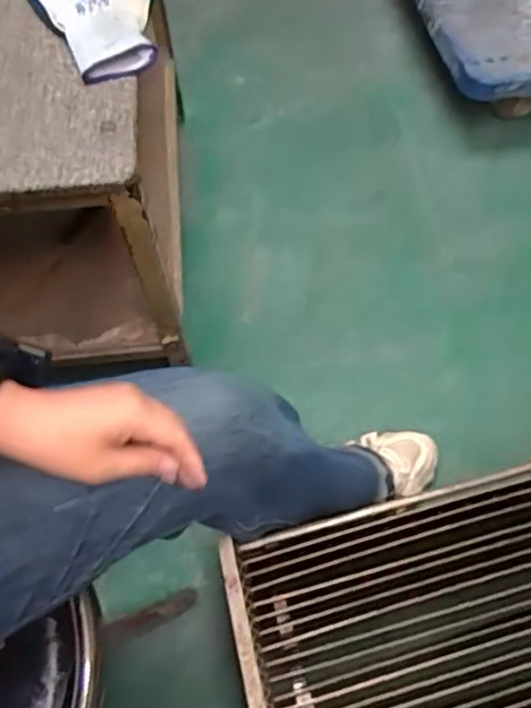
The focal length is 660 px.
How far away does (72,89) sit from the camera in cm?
63.2

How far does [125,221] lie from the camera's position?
2.178 feet

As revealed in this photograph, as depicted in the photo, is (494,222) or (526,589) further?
(494,222)

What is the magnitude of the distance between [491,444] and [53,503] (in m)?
0.702

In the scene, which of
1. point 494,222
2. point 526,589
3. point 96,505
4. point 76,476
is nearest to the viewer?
point 76,476

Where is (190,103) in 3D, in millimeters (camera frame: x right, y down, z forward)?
(-157, -521, 1337)

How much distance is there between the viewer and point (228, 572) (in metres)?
0.732

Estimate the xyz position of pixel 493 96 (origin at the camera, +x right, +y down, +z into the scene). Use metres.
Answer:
(0.411, -0.465, 1.157)

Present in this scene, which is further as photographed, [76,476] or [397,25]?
[397,25]

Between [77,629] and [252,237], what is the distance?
74.7cm

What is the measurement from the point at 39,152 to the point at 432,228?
76.9 cm

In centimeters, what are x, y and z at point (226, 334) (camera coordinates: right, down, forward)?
(-6.3, -3.3, 108.3)

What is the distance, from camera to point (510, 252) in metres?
1.148

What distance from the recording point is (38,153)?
1.948 ft

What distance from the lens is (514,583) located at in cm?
70.1

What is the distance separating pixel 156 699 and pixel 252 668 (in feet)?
0.874

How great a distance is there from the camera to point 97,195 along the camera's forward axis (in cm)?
60.2

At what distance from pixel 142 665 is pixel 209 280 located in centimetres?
57.8

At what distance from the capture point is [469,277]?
44.56 inches

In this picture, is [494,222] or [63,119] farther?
[494,222]

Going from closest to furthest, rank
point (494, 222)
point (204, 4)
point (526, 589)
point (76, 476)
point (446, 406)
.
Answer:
point (76, 476), point (526, 589), point (446, 406), point (494, 222), point (204, 4)

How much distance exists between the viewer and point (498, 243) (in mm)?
1155

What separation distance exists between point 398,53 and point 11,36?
0.906 meters
